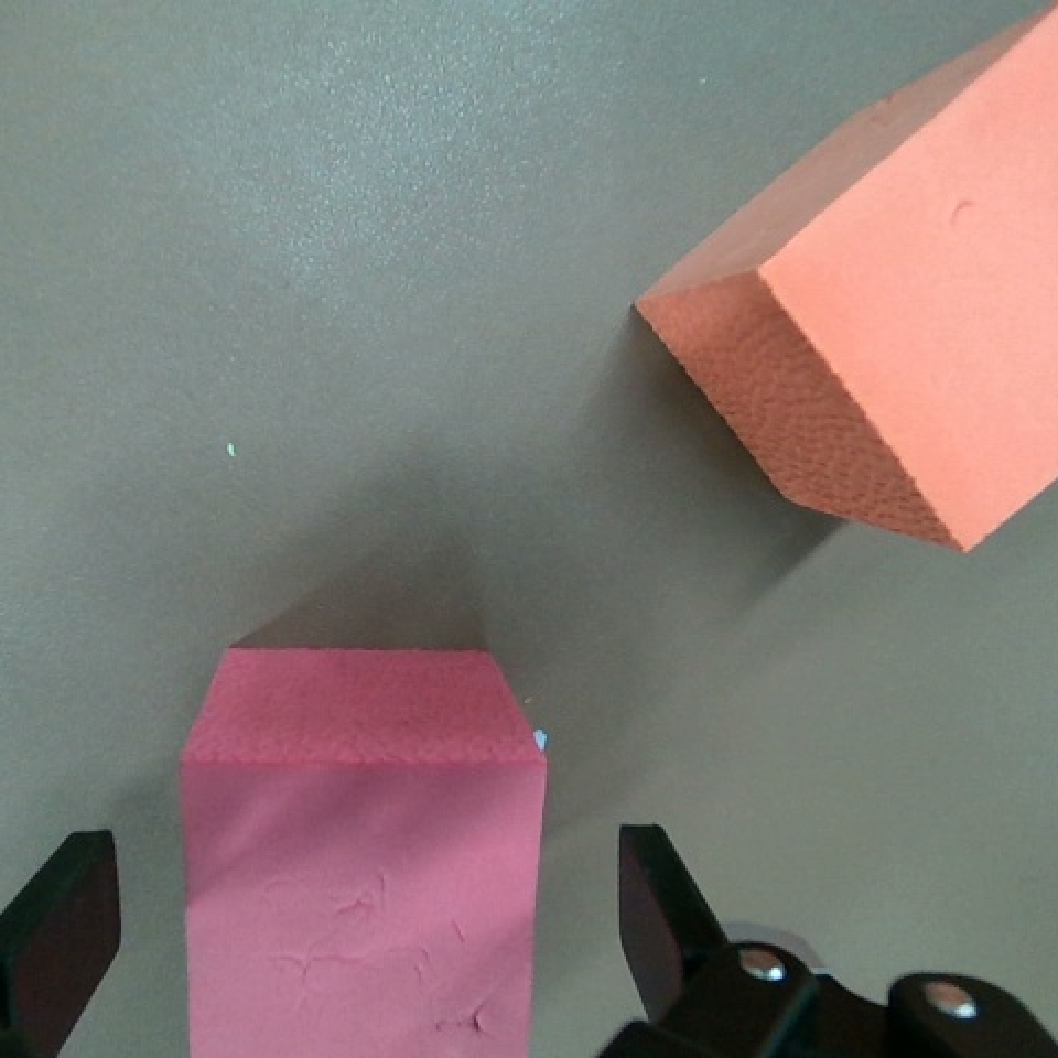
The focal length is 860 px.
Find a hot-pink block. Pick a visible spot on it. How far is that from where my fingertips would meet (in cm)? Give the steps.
Where the fingertips would meet: at (367, 843), depth: about 16.4 cm
Hot-pink block: at (362, 787), depth: about 13.2 cm
Forward = object depth - fingertip depth = 13.2 - 16.4 = -3.2 cm
Right of the fingertips: about 0.1 cm
Down from the fingertips: about -2.0 cm
Total distance = sqrt(forward^2 + right^2 + down^2) = sqrt((-3.2)^2 + 0.1^2 + (-2.0)^2) = 3.8 cm
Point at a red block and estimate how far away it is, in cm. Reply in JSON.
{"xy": [900, 325], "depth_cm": 13.0}
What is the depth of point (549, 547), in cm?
19.2
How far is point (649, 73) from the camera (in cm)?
17.5
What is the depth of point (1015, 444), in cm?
13.5
